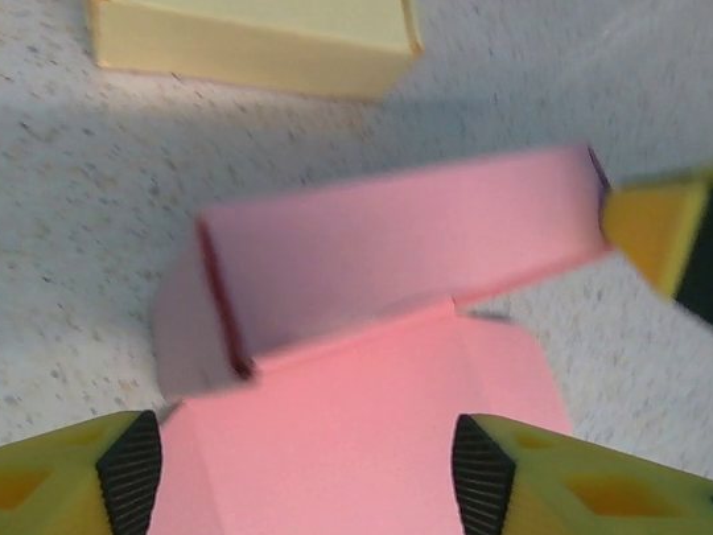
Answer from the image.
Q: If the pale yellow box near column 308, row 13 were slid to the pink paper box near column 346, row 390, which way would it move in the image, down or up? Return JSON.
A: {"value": "down"}
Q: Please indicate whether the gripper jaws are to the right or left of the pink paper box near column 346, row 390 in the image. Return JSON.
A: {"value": "left"}
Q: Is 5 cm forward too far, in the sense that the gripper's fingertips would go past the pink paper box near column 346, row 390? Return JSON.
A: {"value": false}
